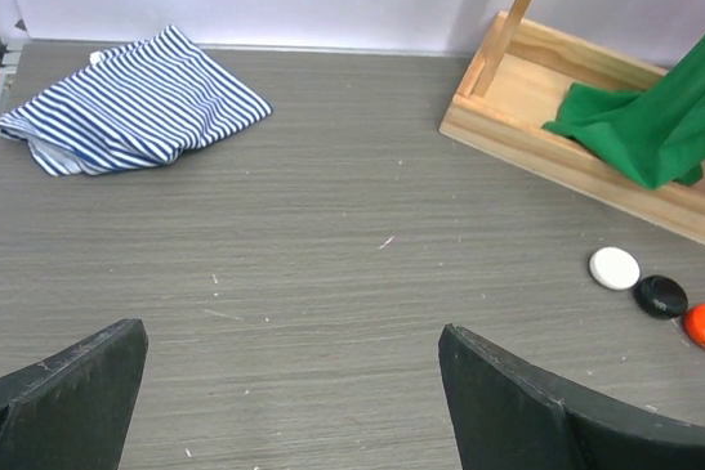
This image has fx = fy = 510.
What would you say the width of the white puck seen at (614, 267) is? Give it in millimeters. Maybe 50mm.
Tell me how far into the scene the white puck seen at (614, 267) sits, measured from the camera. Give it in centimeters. Looks like 54cm.
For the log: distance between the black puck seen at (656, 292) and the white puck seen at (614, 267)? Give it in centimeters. Around 5cm.
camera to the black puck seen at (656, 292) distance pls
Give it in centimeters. 52cm, roughly.
